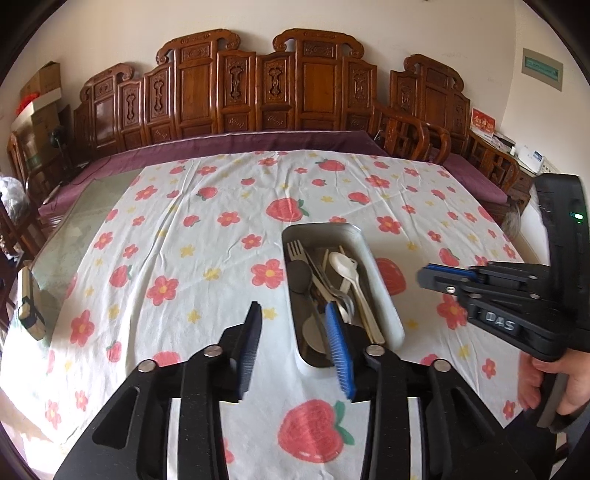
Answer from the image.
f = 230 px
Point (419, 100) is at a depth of 105.1 centimeters.
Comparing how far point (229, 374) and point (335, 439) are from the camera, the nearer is point (229, 374).
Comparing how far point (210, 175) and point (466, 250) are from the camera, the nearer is point (466, 250).
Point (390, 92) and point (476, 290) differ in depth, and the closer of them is point (476, 290).
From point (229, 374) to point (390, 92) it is 152.8 centimeters.
